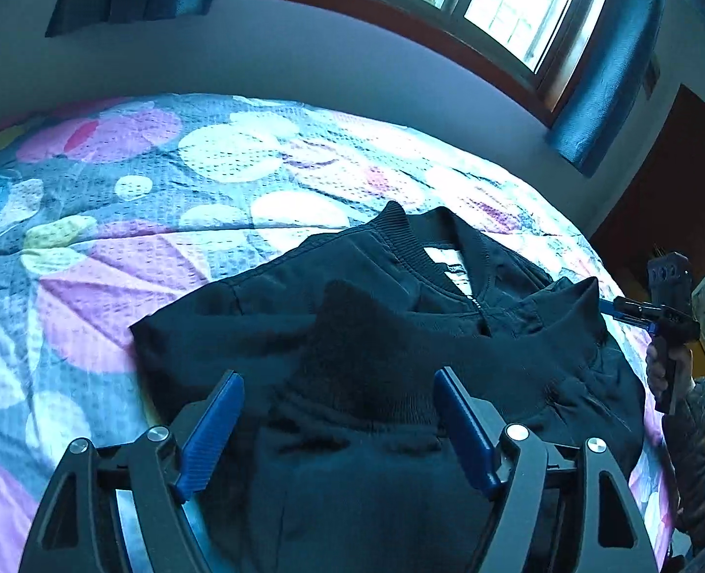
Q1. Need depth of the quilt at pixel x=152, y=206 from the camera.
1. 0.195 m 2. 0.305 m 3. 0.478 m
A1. 1. 0.195 m

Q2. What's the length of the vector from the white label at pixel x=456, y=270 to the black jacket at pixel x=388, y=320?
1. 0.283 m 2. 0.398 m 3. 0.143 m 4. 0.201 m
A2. 3. 0.143 m

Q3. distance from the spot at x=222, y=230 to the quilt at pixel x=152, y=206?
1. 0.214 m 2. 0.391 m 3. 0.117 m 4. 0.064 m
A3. 4. 0.064 m

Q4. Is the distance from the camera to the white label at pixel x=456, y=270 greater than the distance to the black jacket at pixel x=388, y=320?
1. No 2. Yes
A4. 2. Yes

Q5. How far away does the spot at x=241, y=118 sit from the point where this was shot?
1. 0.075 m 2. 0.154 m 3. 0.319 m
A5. 3. 0.319 m

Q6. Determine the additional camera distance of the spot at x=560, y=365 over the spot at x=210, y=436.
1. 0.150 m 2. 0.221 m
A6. 1. 0.150 m

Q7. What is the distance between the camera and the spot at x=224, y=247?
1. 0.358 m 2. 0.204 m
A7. 2. 0.204 m

